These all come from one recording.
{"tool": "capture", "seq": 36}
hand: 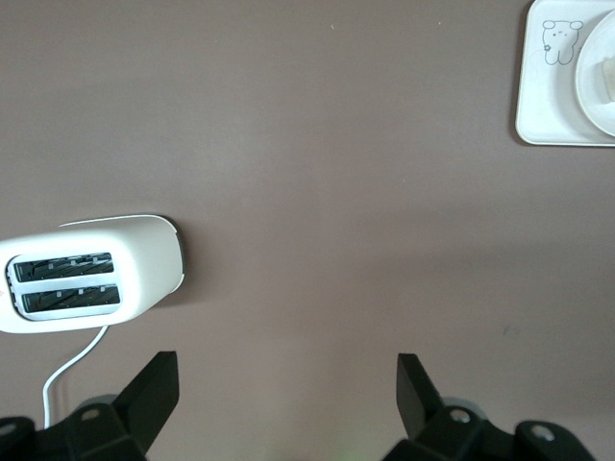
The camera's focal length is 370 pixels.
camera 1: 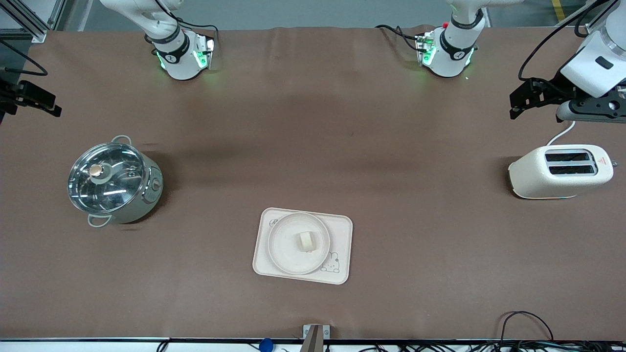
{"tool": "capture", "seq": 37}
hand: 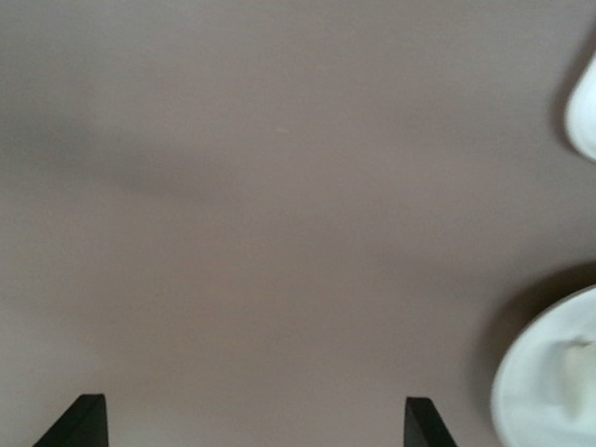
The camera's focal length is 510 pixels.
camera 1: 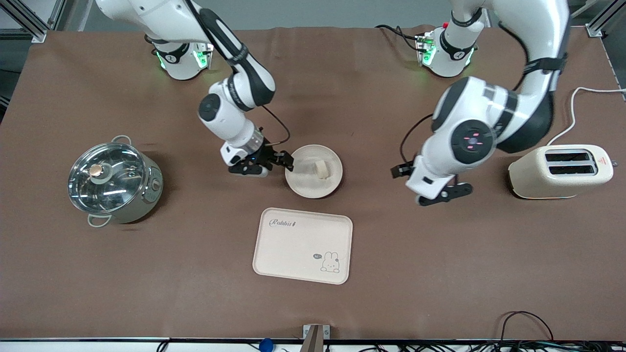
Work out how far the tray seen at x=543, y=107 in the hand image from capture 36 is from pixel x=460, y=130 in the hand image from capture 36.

around 0.130 m

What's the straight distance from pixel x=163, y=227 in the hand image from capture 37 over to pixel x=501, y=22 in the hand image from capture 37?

around 0.277 m

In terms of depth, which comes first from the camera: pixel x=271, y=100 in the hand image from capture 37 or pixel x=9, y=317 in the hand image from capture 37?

pixel x=271, y=100 in the hand image from capture 37

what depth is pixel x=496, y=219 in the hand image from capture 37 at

around 0.369 m

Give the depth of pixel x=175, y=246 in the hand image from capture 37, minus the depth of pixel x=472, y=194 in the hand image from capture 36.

-0.203 m

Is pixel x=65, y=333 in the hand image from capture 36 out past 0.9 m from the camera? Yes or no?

no

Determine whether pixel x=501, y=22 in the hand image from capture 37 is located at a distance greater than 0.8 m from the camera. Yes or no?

no

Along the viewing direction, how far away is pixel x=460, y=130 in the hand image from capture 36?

around 0.587 m

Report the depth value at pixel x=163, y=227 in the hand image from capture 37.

around 0.395 m

